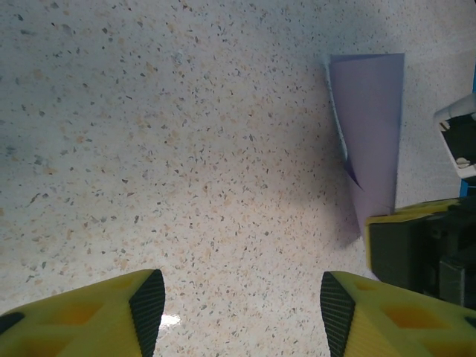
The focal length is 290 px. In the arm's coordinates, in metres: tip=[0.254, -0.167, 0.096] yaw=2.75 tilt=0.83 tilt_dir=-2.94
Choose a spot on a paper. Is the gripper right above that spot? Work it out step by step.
Paper: pixel (370, 165)
Going straight down, the gripper lands at: (136, 235)
Offset right in the image ≈ 0.169 m
Offset up in the image ≈ 0.038 m
Image right, in the arm's axes = (cos(yaw), sin(yaw)) = (cos(2.75), sin(2.75)) = (-0.924, 0.382)
Image up, in the arm's axes = (-sin(yaw), cos(yaw)) = (-0.382, -0.924)
Move = offset right * image right + offset up * image up = 0.169 * (-0.924, 0.382) + 0.038 * (-0.382, -0.924) = (-0.171, 0.029) m
New position = tip + move = (0.254, -0.167) + (-0.171, 0.029) = (0.083, -0.138) m
Length of the move = sqrt((-0.171)^2 + 0.029^2) = 0.173 m
Lined up (within 0.02 m)? 0.173 >= 0.02, so no
